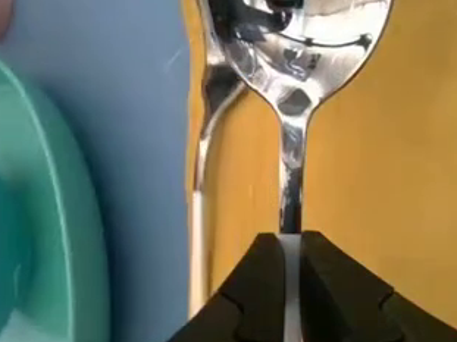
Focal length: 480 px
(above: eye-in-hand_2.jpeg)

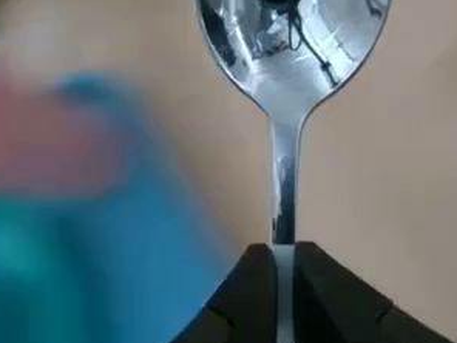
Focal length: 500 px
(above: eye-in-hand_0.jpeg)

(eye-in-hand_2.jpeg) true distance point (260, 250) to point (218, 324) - 1.2 inches.
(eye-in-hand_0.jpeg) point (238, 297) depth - 3.0 inches.
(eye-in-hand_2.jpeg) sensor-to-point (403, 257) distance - 4.9 inches.
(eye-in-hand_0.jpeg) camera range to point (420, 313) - 8.7 inches.
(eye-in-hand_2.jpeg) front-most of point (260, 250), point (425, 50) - Point (260, 250).
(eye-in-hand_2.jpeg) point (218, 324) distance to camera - 2.5 inches.
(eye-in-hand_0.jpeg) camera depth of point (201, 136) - 12.3 inches.
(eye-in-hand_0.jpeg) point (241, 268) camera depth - 3.6 inches.
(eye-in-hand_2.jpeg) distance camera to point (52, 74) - 10.8 inches.
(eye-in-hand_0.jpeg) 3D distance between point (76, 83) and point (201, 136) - 5.1 inches.
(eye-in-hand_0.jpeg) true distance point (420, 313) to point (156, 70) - 9.0 inches.
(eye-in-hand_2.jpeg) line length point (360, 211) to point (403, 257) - 0.7 inches.
